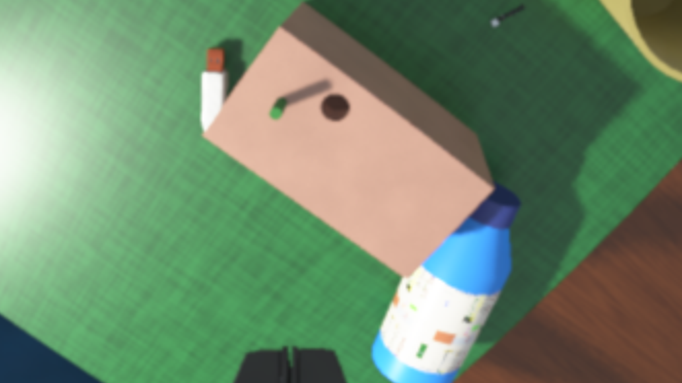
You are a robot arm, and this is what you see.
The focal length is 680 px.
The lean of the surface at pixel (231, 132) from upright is 90°.
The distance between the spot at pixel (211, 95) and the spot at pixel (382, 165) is 108 millimeters.
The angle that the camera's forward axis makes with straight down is 24°.
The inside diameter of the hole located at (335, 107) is 12 millimeters.
